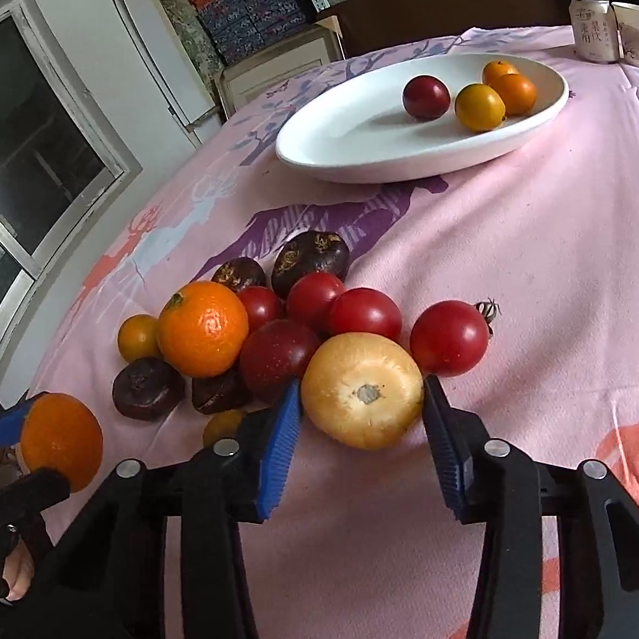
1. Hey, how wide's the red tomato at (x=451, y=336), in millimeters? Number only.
30
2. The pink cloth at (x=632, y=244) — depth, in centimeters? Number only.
13.0
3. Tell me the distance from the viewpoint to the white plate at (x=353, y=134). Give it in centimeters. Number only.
29.6
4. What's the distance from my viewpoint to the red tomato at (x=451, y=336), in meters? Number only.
0.119
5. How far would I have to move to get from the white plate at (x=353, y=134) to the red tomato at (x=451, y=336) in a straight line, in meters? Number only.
0.248
